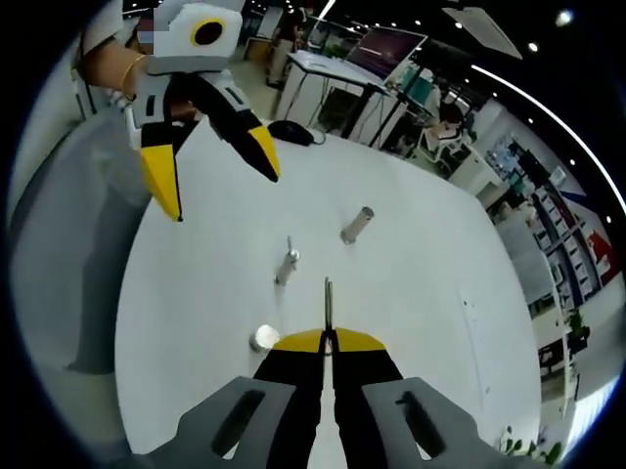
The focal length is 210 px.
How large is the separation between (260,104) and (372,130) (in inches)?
57.34

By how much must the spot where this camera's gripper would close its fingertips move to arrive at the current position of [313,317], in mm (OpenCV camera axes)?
(-16, 31, 109)

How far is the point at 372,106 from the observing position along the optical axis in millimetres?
1656

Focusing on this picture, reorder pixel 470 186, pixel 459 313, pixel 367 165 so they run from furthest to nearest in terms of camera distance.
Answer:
pixel 470 186 > pixel 367 165 > pixel 459 313

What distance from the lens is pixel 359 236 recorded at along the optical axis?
339 mm

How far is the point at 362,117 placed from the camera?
1779 mm

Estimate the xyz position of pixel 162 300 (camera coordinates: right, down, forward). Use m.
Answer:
(-0.177, 0.068, 0.171)

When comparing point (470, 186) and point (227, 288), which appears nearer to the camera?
point (227, 288)

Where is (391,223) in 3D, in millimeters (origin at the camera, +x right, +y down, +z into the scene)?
(136, -31, 396)

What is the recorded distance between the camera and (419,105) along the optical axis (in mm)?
1356

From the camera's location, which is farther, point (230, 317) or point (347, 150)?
point (347, 150)

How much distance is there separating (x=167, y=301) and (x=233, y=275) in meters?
0.087

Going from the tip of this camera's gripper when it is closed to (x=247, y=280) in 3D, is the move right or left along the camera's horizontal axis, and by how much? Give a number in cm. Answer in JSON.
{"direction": "left", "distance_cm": 9.2}

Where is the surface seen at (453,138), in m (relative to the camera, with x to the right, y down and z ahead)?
(1.361, -1.056, 1.676)

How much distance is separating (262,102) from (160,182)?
111.42 inches

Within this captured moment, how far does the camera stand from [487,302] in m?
0.397

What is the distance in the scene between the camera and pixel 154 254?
192 mm

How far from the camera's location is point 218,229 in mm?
250

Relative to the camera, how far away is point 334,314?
246 mm

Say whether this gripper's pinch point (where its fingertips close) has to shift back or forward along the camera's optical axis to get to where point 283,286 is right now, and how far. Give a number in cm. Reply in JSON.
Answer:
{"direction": "forward", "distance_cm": 11.7}

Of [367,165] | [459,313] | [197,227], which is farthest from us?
[367,165]

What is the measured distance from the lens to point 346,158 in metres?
0.476

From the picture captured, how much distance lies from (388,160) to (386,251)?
1.153 ft

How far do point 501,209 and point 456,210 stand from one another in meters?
3.584

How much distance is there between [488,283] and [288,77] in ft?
7.332

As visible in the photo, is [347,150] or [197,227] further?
[347,150]

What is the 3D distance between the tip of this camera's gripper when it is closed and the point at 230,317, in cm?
12.9
